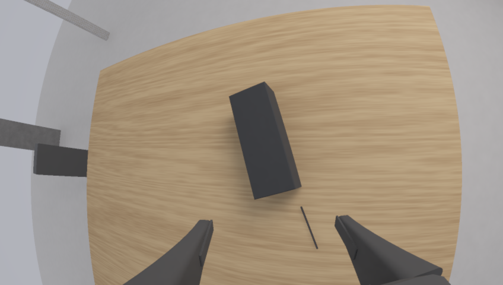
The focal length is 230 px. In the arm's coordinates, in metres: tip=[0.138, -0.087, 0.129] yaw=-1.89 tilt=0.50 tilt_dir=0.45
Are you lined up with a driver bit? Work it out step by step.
Driver bit: at (309, 227)
Going straight down, the gripper lands at: (316, 191)
Gap right in the image ≈ -0.011 m
Gap up in the image ≈ -0.054 m
Image right, in the arm's axes = (cos(yaw), sin(yaw)) = (cos(-1.89), sin(-1.89)) = (-0.314, -0.949)
Image up, in the arm's axes = (-sin(yaw), cos(yaw)) = (0.949, -0.314)
Move = gap right · image right + gap up · image up = -0.011 · (-0.314, -0.949) + (-0.054) · (0.949, -0.314) = (-0.048, 0.027) m
New position = tip + move = (0.138, -0.087) + (-0.048, 0.027) = (0.090, -0.060) m
Distance to move = √((-0.048)² + 0.027²) = 0.055 m
Lined up (within 0.02 m)? 0.055 ≥ 0.02, so no
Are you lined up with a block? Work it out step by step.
Block: at (264, 141)
Going straight down, the gripper lands at: (316, 191)
Gap right in the image ≈ -0.064 m
Gap up in the image ≈ 0.072 m
Image right, in the arm's axes = (cos(yaw), sin(yaw)) = (cos(-1.89), sin(-1.89)) = (-0.314, -0.949)
Image up, in the arm's axes = (-sin(yaw), cos(yaw)) = (0.949, -0.314)
Move = gap right · image right + gap up · image up = -0.064 · (-0.314, -0.949) + 0.072 · (0.949, -0.314) = (0.088, 0.038) m
New position = tip + move = (0.138, -0.087) + (0.088, 0.038) = (0.226, -0.049) m
Distance to move = √(0.088² + 0.038²) = 0.096 m
Lined up (within 0.02 m)? 0.096 ≥ 0.02, so no
